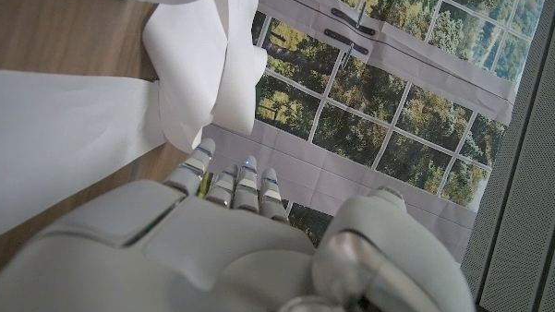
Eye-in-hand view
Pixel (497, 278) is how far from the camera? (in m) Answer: around 1.043 meters
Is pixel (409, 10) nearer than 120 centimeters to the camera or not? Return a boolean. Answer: true
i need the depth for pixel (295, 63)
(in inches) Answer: around 20.8 inches
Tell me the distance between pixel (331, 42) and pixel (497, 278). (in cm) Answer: around 141.5 centimeters
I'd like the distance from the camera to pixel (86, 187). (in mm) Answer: around 163 millimeters
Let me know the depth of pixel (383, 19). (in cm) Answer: around 53.1 centimeters
